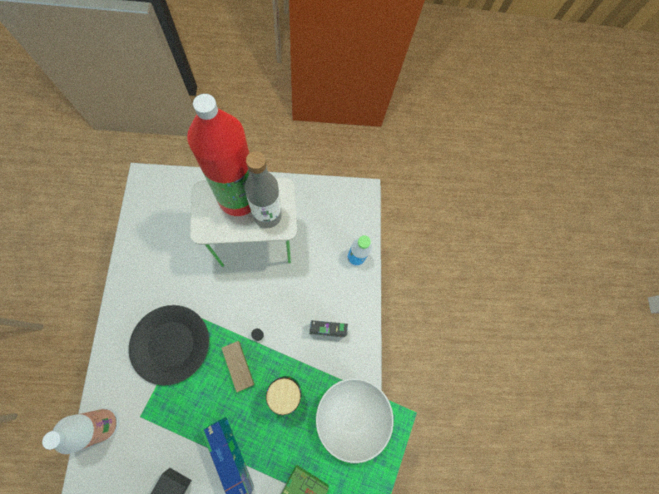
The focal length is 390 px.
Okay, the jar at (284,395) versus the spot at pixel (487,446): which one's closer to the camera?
When the jar at (284,395) and the spot at pixel (487,446) are compared by distance to the camera, the closer is the jar at (284,395).
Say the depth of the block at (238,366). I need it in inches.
The camera sees the block at (238,366) at a depth of 36.6 in.
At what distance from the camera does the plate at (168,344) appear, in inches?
Judging by eye, the plate at (168,344) is 37.4 in from the camera.
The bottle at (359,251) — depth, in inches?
From the viewpoint of this photo, the bottle at (359,251) is 36.9 in away.
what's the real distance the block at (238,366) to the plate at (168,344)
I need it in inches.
The Euclidean distance from the block at (238,366) to the plate at (168,344) measures 7.2 in.
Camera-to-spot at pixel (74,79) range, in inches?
The spot at pixel (74,79) is at a depth of 67.5 in.
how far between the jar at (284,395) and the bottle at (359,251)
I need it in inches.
The distance separating the jar at (284,395) and the bottle at (359,251) is roughly 14.4 in.
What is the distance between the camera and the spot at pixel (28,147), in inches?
The depth of the spot at pixel (28,147) is 79.9 in.
